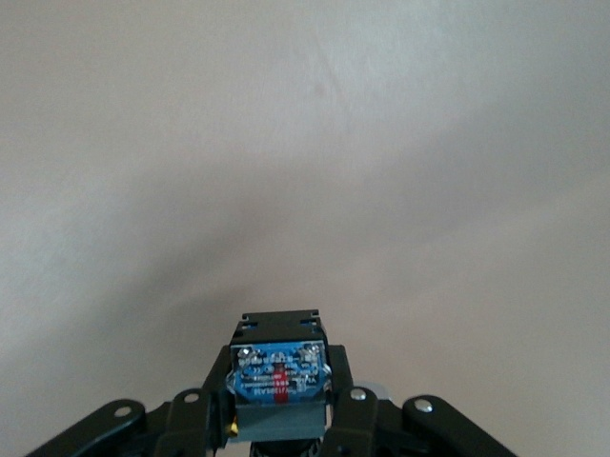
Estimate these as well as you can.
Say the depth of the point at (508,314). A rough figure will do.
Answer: approximately 29 centimeters
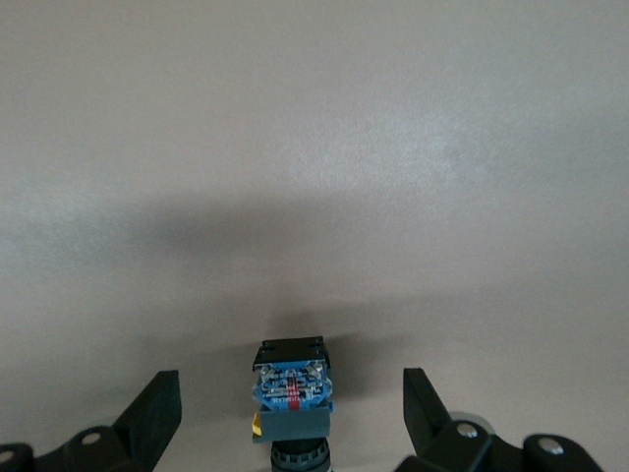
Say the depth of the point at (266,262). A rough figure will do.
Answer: approximately 19 centimeters
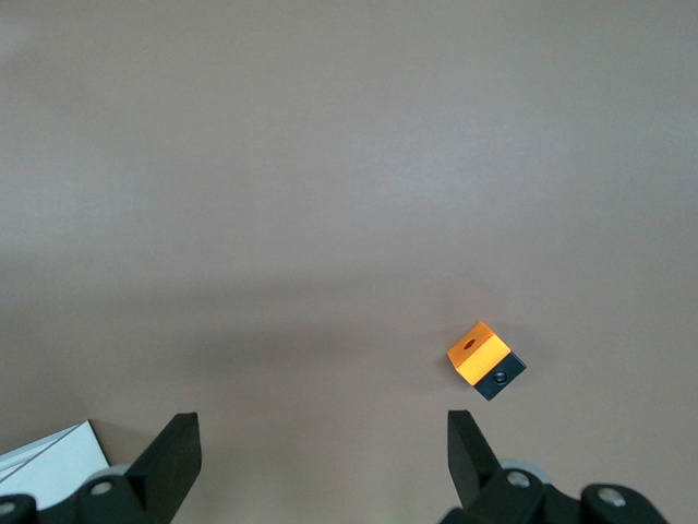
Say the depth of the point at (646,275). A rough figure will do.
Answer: approximately 61 centimeters
